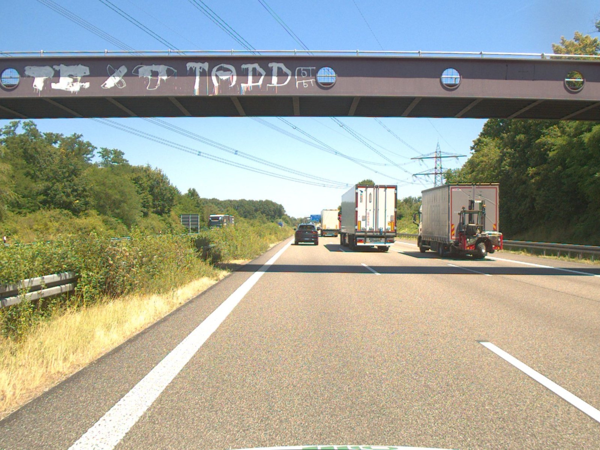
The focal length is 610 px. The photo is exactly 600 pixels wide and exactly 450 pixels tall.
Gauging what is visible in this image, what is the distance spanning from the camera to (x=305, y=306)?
11.7 meters

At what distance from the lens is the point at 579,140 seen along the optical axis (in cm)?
3820

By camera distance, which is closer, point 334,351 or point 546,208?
point 334,351

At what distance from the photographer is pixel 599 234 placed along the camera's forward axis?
35.8m

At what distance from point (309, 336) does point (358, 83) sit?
40.4 ft

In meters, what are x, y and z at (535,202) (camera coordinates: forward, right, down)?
(45.79, 18.03, -1.63)

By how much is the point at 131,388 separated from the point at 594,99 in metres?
18.2

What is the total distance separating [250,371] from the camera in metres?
6.54

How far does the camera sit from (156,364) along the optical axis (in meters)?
6.78

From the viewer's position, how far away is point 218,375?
20.6ft

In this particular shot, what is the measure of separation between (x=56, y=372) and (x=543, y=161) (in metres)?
46.2

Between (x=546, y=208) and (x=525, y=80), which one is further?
(x=546, y=208)

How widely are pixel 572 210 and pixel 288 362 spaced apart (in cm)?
4012

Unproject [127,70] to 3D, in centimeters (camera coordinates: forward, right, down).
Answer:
(1939, -547, -467)

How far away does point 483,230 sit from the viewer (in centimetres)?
2877

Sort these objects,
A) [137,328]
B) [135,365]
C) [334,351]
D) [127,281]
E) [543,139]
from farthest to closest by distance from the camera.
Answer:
[543,139] > [127,281] > [137,328] > [334,351] > [135,365]

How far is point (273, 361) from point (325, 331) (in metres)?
1.98

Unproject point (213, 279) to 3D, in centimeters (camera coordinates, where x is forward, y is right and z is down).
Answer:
(1725, -244, 147)

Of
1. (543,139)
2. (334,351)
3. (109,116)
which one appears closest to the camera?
(334,351)

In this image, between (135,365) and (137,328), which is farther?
(137,328)

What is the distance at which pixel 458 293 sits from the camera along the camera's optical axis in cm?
1445

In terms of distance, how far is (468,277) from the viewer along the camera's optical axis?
1905 centimetres

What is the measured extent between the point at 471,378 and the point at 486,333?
2932 mm
